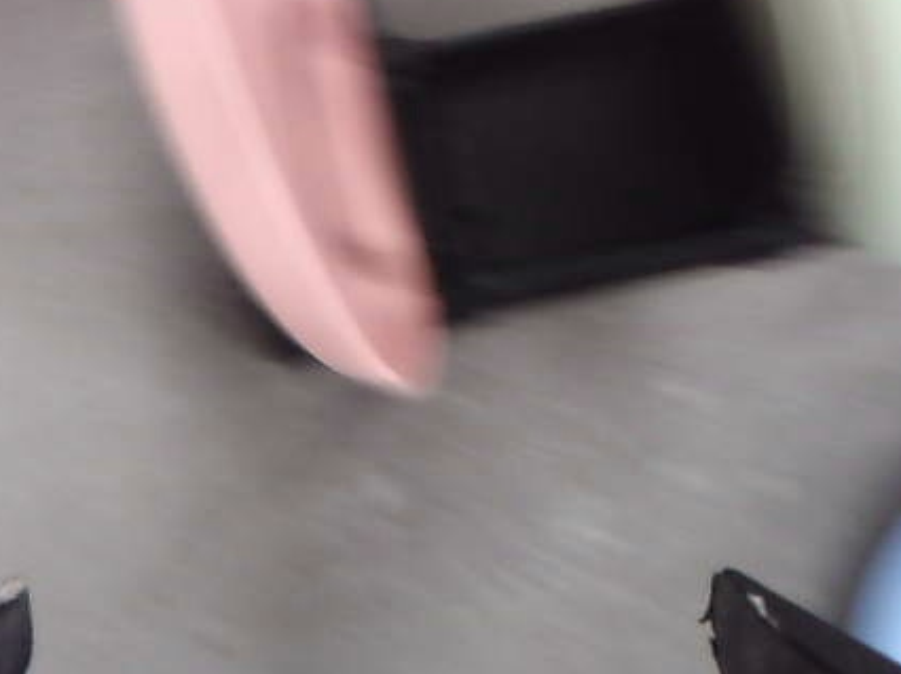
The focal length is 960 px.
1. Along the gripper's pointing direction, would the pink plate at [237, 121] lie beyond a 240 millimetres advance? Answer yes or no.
No
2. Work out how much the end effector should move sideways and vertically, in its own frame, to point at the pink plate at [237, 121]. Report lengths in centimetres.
left: 2.9 / up: 5.0
